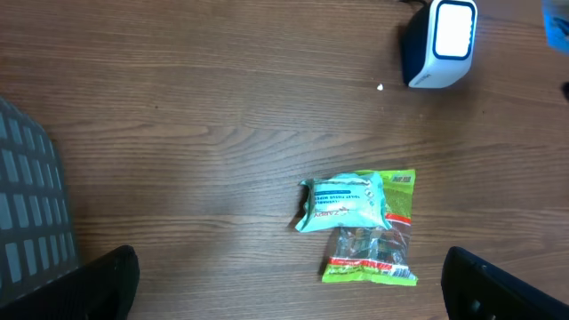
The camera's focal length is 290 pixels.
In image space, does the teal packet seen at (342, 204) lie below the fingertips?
no
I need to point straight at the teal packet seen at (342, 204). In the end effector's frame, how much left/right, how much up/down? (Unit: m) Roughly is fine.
right 0.08 meters and down 0.15 meters
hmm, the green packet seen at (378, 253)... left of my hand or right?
right
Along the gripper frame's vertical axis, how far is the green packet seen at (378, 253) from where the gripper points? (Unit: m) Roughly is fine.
down 0.23 meters
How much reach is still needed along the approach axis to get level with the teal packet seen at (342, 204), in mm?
252 millimeters
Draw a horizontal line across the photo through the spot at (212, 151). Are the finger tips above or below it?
below
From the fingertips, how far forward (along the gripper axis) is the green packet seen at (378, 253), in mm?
238 millimeters
